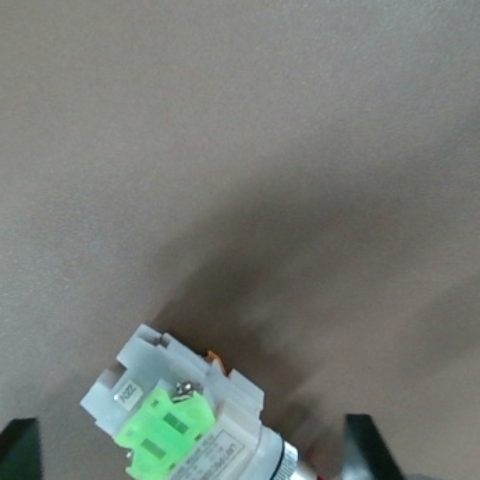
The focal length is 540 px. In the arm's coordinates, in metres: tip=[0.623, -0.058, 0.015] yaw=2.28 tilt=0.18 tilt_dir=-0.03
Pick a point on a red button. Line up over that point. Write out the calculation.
Red button: at (210, 443)
Where the gripper would land: (195, 431)
Error right in the image ≈ 0.004 m
Error up in the image ≈ -0.002 m
Image right, in the arm's axes = (cos(yaw), sin(yaw)) = (cos(2.28), sin(2.28)) = (-0.651, 0.759)
Image up, in the arm's axes = (-sin(yaw), cos(yaw)) = (-0.759, -0.651)
Move = error right · image right + error up · image up = 0.004 · (-0.651, 0.759) + (-0.002) · (-0.759, -0.651) = (-0.001, 0.004) m
Target = tip + move = (0.623, -0.058) + (-0.001, 0.004) = (0.622, -0.054) m
Distance to move = √((-0.001)² + 0.004²) = 0.004 m
Already lined up (within 0.02 m)? 0.004 < 0.02, so yes
